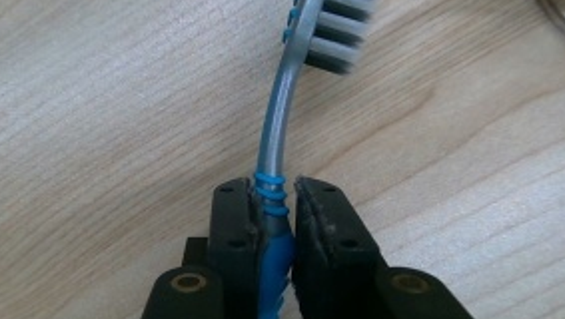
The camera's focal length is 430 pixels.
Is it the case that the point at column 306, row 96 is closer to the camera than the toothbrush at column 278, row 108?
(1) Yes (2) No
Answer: 2
